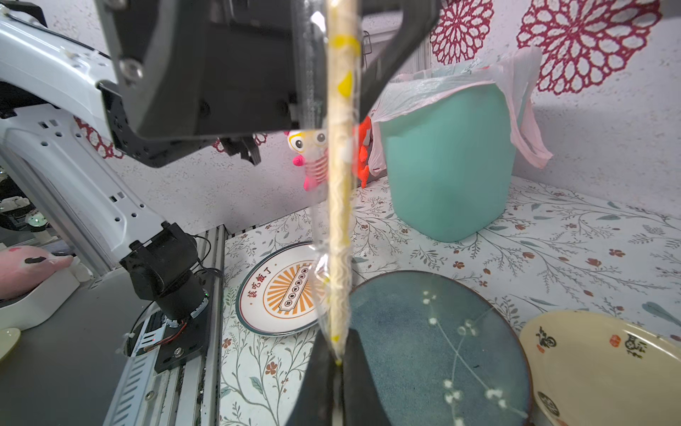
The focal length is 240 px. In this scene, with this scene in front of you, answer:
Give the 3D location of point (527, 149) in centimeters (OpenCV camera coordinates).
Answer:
(27.7, -8.0, 34.7)

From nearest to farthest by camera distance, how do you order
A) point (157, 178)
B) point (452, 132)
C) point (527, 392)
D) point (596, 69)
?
point (527, 392) → point (452, 132) → point (596, 69) → point (157, 178)

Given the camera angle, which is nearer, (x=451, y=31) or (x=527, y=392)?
(x=527, y=392)

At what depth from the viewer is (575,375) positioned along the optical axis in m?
0.236

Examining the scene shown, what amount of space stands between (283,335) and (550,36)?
0.714 meters

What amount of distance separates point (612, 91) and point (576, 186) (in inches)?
6.99

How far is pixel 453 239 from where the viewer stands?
1.428 ft

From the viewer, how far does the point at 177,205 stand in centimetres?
65.3

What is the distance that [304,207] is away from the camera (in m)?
0.785

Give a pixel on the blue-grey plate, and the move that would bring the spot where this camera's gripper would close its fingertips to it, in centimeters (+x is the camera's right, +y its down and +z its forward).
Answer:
[435,343], offset (11.6, 10.0, 19.0)

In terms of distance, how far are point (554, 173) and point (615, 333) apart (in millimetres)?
410

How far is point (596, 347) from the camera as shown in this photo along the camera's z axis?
0.251 metres

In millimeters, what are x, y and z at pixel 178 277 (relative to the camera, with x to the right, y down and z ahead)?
(-255, 103, 380)

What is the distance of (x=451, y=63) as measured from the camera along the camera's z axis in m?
0.693

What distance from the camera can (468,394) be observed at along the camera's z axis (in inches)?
9.23

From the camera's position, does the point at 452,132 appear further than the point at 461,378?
Yes

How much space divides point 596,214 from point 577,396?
13.55 inches

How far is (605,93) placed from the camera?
17.13 inches
